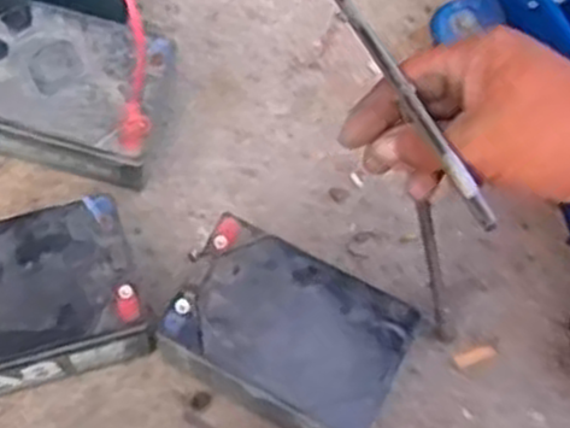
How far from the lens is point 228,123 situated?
30.77 inches

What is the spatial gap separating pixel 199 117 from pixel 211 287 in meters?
0.20

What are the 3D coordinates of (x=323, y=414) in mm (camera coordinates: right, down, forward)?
(22, 125, 608)

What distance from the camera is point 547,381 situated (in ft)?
2.40

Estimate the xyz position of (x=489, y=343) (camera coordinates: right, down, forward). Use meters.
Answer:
(0.150, 0.095, 0.739)

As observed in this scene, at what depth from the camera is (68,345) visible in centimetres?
61.5

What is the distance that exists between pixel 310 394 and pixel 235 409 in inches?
4.30

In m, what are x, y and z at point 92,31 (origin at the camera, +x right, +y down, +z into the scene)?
(-0.142, -0.133, 0.676)

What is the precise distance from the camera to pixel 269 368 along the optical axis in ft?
2.01

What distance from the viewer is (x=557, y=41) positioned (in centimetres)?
69.3

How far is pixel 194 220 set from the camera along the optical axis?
0.75 meters

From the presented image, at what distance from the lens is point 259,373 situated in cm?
61.3

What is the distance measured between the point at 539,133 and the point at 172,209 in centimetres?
37.1

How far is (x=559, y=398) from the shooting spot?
2.383 feet

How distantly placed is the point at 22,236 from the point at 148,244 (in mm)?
128

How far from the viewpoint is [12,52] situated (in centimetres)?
66.5

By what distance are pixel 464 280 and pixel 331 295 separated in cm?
15.6
